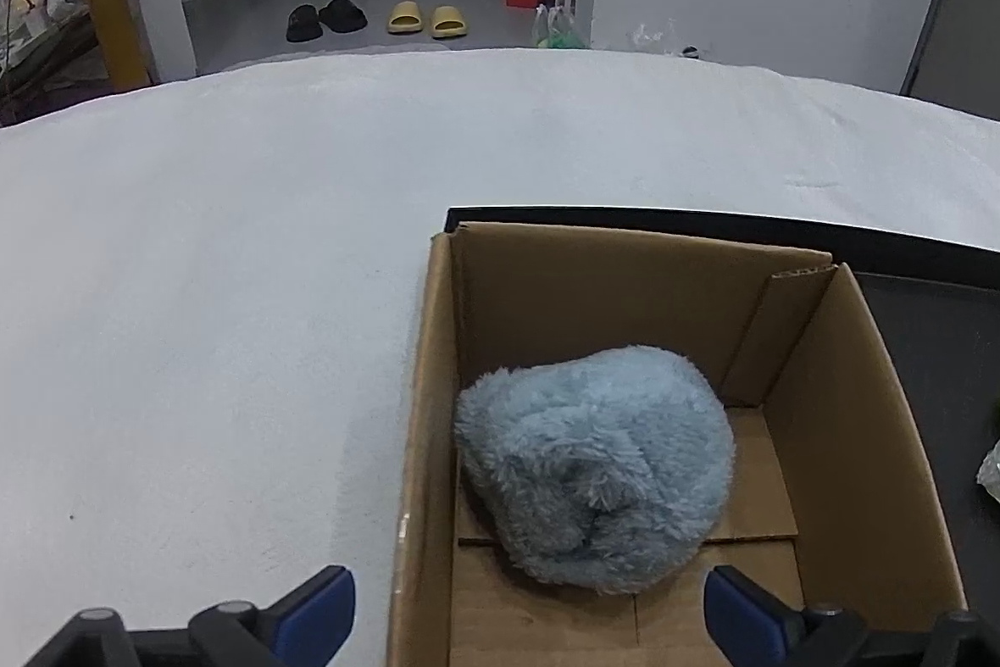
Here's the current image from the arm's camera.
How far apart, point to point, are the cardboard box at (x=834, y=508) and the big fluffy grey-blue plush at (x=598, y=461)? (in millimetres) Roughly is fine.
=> About 103 millimeters apart.
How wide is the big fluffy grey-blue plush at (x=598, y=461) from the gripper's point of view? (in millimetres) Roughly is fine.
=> roughly 81 millimeters
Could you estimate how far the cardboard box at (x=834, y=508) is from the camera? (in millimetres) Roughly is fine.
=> 216 millimeters from the camera.
